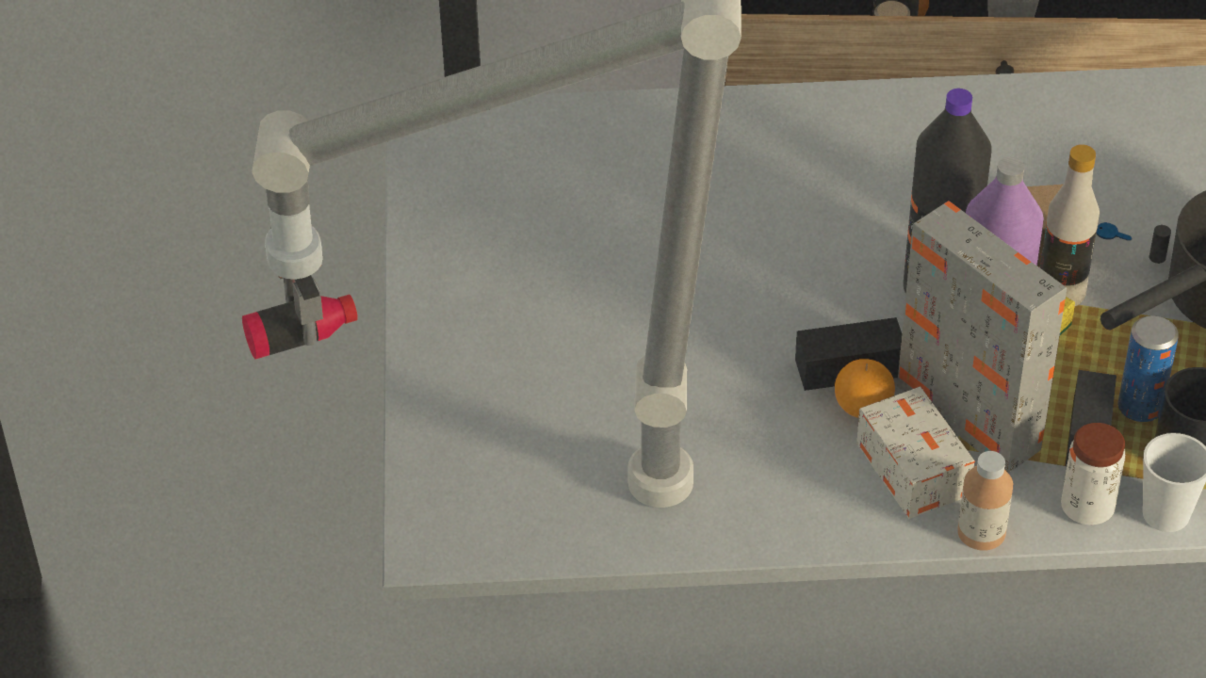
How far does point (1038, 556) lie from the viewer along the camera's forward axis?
3.080 metres

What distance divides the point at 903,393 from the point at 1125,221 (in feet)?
1.526

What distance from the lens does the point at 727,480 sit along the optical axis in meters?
3.159

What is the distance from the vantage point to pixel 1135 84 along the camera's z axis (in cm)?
361.3

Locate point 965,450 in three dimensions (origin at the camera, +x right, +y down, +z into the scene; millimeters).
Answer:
(411, 127, 3102)

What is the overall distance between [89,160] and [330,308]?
1.700 m

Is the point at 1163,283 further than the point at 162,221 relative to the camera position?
No

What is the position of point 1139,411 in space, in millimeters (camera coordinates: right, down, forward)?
(625, 84, 3190)

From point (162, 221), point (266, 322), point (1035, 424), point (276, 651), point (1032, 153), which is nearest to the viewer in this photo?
point (266, 322)

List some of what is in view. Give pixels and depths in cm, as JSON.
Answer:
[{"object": "bottle", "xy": [288, 327], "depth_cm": 294.3}]

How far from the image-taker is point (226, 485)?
13.331 feet

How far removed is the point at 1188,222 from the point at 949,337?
0.427 metres

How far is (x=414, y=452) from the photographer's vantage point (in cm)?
319.5

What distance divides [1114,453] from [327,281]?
5.491ft

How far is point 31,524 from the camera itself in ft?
13.179

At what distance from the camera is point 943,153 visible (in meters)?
3.164

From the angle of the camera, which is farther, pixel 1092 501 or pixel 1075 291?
pixel 1075 291

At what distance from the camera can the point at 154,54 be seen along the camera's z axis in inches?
186.05
